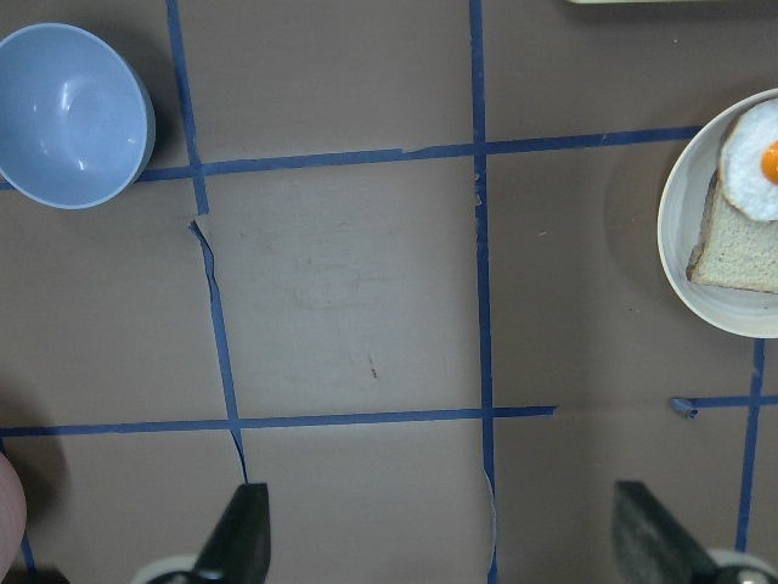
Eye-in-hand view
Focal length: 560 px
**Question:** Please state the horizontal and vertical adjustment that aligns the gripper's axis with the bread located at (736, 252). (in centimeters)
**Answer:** Right 26 cm, up 6 cm.

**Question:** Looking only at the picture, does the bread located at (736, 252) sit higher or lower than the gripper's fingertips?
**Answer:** Higher.

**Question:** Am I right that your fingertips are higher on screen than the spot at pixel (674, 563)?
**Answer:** Yes.

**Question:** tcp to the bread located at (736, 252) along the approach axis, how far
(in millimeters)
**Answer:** About 305 mm.

